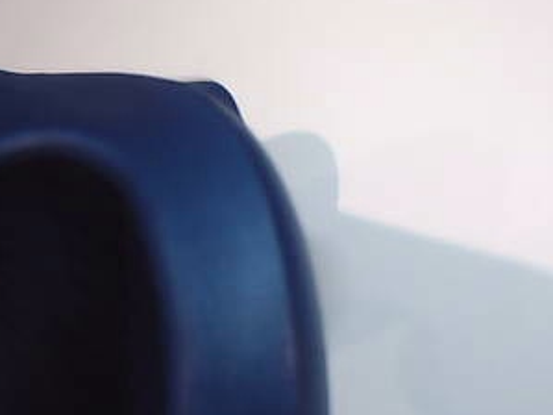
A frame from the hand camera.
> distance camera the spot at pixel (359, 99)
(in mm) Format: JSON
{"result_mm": 423}
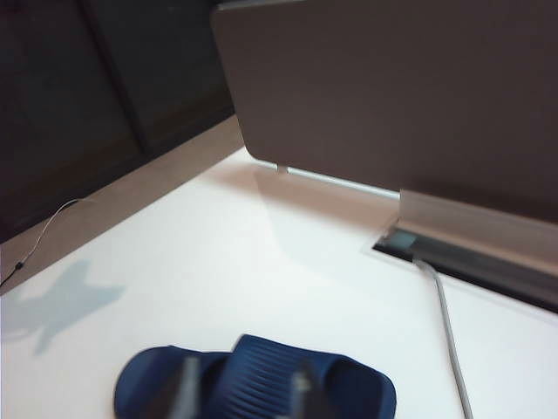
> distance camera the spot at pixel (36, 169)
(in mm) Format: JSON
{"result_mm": 2663}
